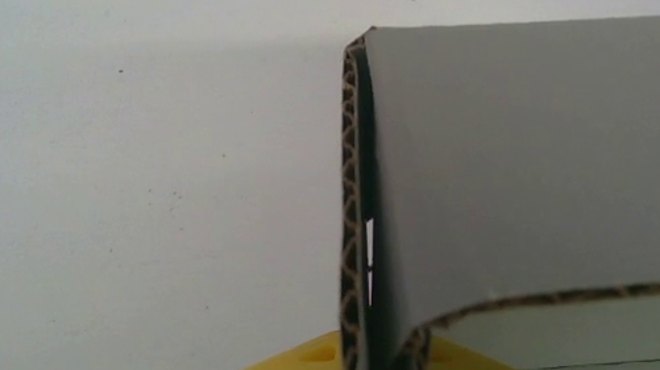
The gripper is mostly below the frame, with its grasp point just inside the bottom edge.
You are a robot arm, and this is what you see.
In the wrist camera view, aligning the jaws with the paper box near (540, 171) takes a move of 0.03 m to the right and 0.03 m up.
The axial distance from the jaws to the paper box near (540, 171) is 0.01 m.
